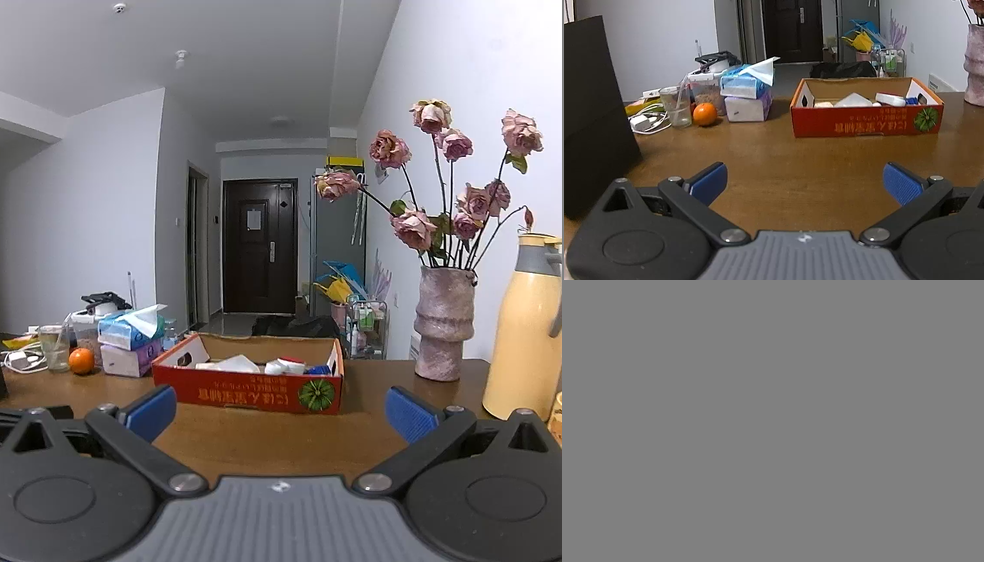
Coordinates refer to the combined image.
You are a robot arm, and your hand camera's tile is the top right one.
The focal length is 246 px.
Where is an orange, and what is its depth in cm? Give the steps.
Location: (704, 113)
Endpoints: (703, 102), (706, 126)
Size in the image = √((706 - 703)² + (126 - 102)²) = 24 px
True size ≈ 6.2 cm
Distance = focal length × true size / size in the image = 246 × 6.2 / 24 = 63.6 cm
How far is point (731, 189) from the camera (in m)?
0.37
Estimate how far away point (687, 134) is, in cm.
56.5
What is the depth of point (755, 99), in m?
0.59
